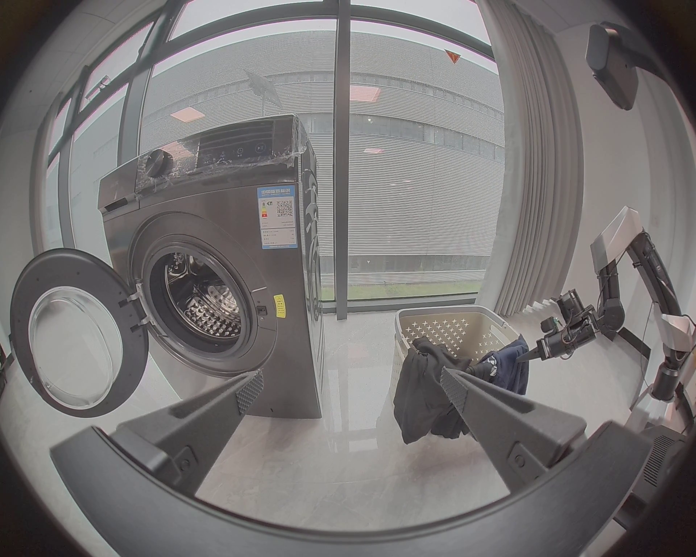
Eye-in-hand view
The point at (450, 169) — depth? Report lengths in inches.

38.9 in

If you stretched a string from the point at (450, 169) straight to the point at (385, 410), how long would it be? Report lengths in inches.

52.3 in

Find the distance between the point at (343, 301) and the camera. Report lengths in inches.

43.9 in

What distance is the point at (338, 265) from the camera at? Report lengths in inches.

40.3 in

